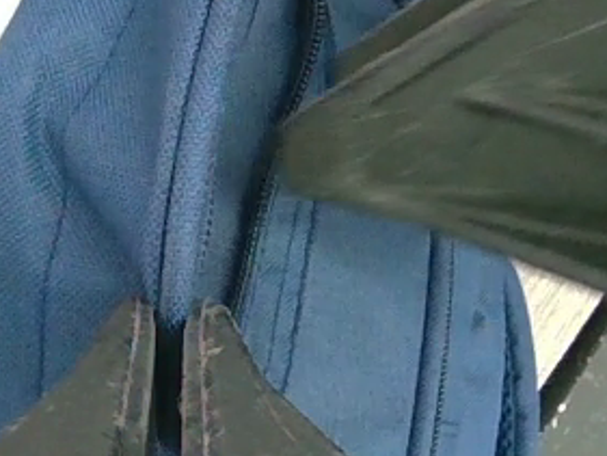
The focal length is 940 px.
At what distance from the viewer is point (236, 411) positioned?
0.096m

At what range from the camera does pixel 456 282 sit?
9.52 inches

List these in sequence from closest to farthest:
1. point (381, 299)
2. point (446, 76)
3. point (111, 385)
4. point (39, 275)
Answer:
point (111, 385)
point (446, 76)
point (39, 275)
point (381, 299)

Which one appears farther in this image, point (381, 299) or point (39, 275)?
point (381, 299)

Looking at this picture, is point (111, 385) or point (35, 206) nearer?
point (111, 385)

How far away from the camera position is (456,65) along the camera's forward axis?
0.150 meters

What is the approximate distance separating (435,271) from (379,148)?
0.253 ft

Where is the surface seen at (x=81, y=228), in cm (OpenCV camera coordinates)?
(-4.4, 0.0, 18.1)

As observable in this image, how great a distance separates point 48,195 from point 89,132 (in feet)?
0.052

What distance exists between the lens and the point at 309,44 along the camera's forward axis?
8.39 inches

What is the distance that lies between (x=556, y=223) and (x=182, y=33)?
0.070m

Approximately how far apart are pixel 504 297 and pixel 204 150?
5.46 inches

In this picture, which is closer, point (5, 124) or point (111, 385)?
point (111, 385)

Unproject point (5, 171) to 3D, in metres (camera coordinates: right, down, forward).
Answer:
(-0.060, -0.011, 0.182)

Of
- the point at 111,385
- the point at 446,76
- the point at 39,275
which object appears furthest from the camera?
the point at 39,275

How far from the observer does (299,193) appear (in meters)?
0.168

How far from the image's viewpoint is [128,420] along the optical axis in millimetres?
98

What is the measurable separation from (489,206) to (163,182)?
54 millimetres

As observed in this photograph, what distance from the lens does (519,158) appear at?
15.5 centimetres

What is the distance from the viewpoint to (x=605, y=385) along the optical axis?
414mm

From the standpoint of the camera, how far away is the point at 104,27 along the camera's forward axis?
0.602ft

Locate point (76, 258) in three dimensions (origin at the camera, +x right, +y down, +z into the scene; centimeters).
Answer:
(-4.5, 0.6, 18.1)

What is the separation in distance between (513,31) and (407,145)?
0.98 inches
